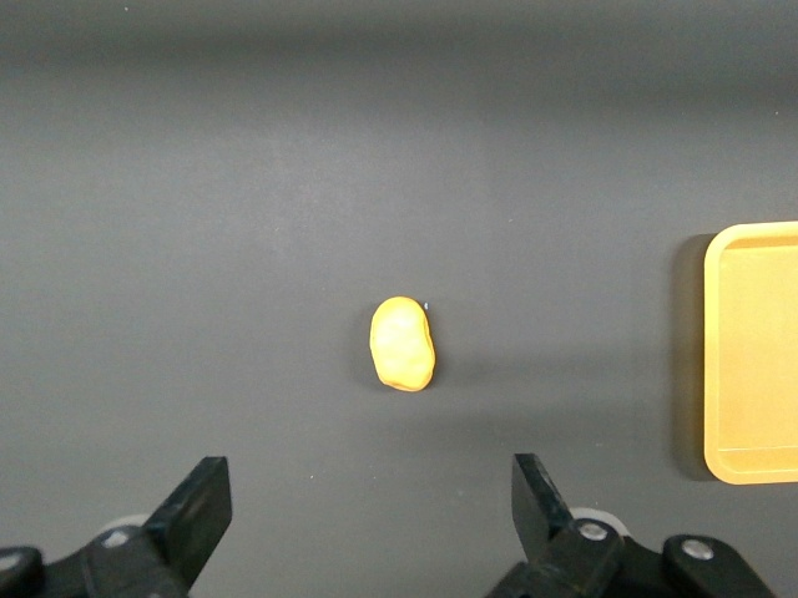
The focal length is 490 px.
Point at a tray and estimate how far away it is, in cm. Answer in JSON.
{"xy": [752, 258], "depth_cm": 48.9}
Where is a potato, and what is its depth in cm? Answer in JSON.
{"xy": [403, 351], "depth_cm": 45.3}
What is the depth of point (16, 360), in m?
0.50
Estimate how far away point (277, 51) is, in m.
0.47
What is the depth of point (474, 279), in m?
0.50
